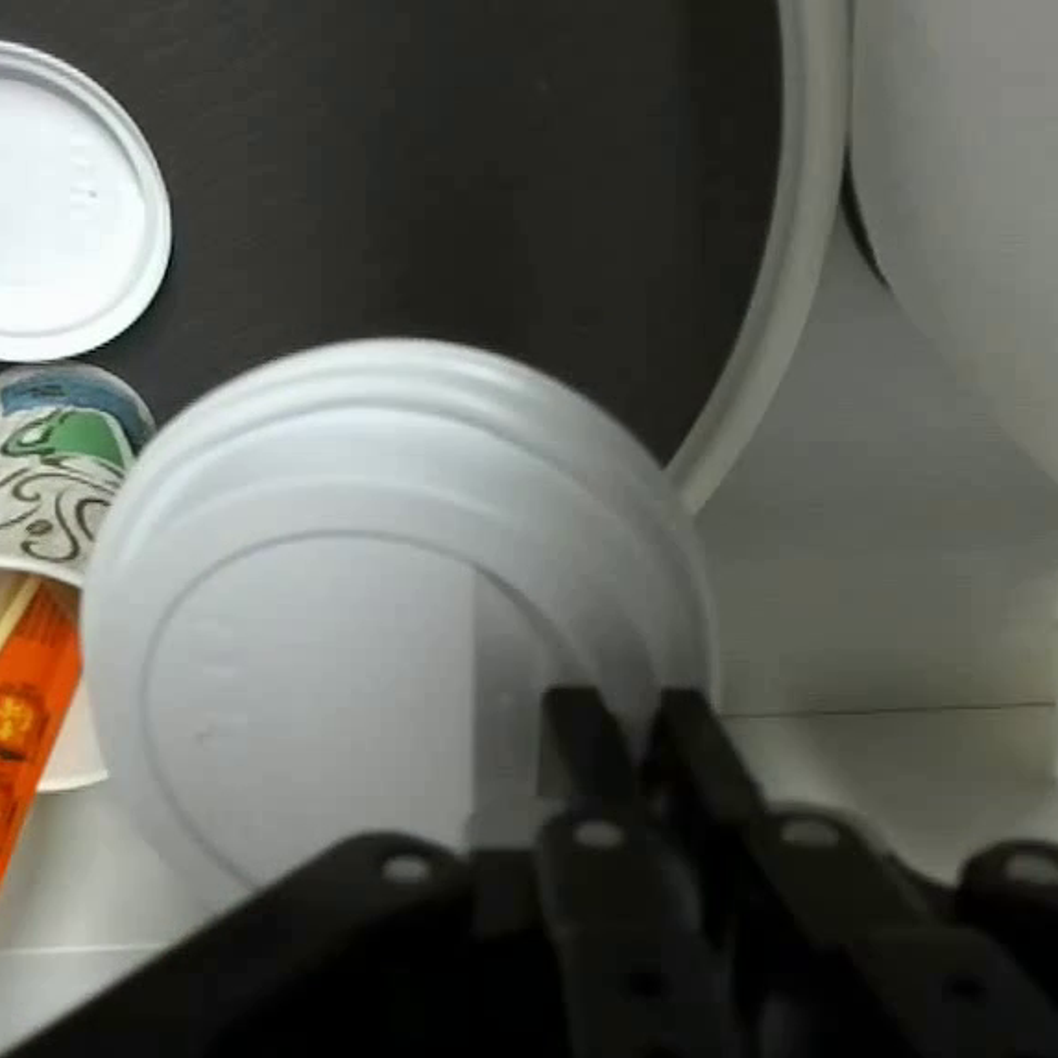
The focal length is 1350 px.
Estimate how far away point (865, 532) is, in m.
0.51
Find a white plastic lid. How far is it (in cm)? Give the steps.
Pixel: (311, 654)
Edge pixels: (86, 667), (694, 537)
Apparent size = √((694 - 86)² + (667 - 537)²) = 622 px
Actual size ≈ 8.2 cm
Distance from the camera = focal length × actual size / apparent size = 1350 × 8.2 / 622 = 17.8 cm
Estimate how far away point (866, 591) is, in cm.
52.7
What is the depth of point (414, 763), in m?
0.18
